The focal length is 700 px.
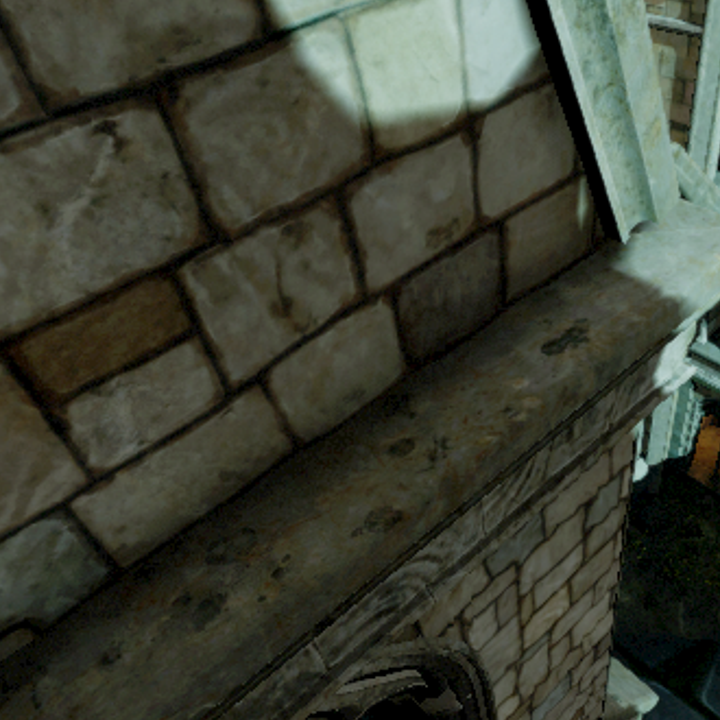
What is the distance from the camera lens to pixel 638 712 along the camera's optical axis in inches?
272

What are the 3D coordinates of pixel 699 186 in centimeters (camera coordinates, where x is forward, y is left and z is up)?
(272, -139, 71)

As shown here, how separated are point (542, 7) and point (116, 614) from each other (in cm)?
180

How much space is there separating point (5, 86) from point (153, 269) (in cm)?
40

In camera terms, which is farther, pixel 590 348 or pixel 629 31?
pixel 590 348

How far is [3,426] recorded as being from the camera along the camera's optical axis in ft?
4.83

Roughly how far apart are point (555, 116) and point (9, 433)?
160 centimetres

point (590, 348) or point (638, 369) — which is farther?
point (638, 369)

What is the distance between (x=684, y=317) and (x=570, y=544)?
180 centimetres

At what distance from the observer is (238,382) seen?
177 cm

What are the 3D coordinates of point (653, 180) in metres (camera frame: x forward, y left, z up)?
(2.26, -0.99, 0.60)

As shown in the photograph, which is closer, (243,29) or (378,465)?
(243,29)

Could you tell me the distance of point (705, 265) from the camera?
2.29 meters

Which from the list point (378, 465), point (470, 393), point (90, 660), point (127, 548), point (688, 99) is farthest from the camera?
point (688, 99)

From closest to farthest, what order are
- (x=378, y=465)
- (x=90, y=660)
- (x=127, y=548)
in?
(x=90, y=660) → (x=127, y=548) → (x=378, y=465)

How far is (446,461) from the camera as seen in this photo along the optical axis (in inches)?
73.9

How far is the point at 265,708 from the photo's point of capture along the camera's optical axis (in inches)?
82.0

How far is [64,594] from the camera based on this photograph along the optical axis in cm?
173

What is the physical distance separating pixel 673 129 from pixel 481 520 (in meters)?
15.7

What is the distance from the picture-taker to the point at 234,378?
1.75 m

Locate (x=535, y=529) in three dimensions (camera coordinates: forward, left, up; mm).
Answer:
(3308, -877, -841)

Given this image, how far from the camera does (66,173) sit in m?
1.33

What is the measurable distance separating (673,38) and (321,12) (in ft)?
51.5
